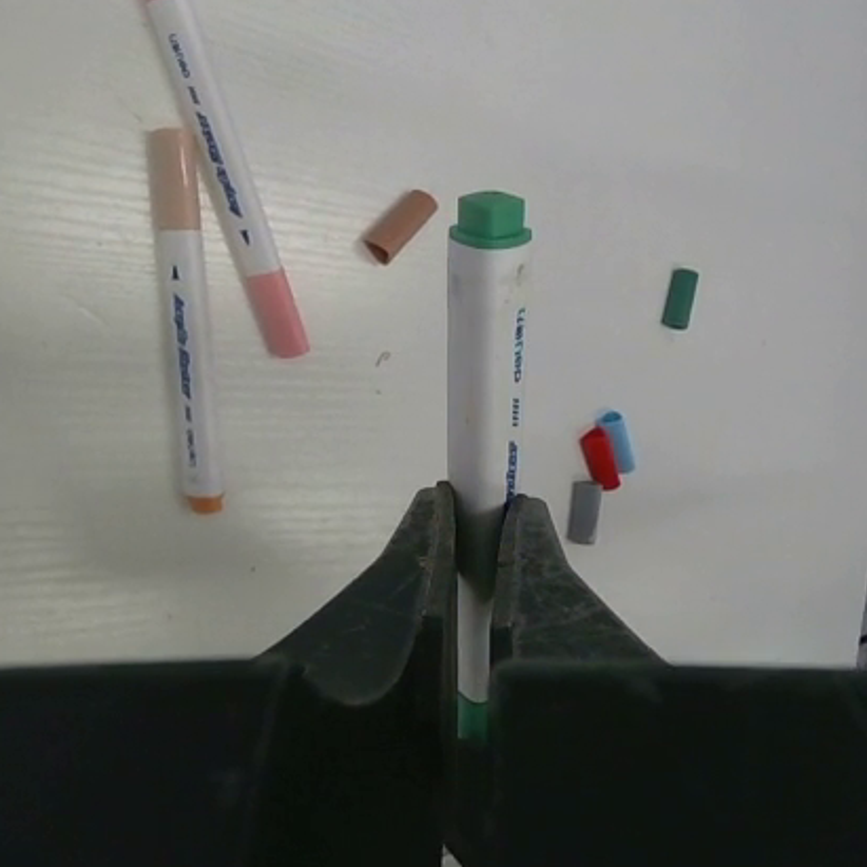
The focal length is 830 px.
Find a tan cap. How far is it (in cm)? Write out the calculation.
Location: (171, 157)
Edge pixels: (169, 128), (177, 229)
Apparent size = √((177 - 169)² + (229 - 128)²) = 101 px
Real size ≈ 3.0 cm
Distance from the camera = focal length · real size / apparent size = 830 · 3.0 / 101 = 24.7 cm
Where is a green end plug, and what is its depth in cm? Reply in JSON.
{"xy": [492, 218], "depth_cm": 11.7}
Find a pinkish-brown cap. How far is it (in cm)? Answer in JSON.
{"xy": [393, 230], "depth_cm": 30.5}
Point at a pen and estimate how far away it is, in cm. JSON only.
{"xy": [205, 112], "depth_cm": 25.5}
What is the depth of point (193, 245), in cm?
26.1
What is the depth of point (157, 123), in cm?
25.1
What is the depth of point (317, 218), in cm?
29.1
